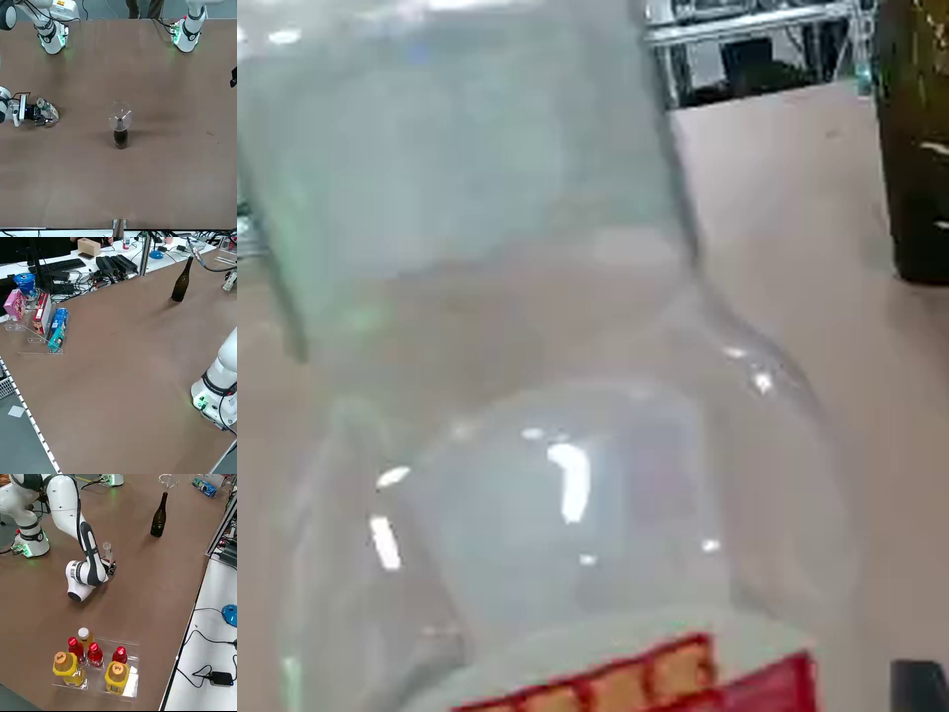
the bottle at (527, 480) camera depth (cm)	10.1
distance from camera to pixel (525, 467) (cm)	10.2
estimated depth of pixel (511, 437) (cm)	10.3
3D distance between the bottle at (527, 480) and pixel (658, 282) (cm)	2.4
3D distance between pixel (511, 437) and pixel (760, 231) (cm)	67.6
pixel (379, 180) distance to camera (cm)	9.9
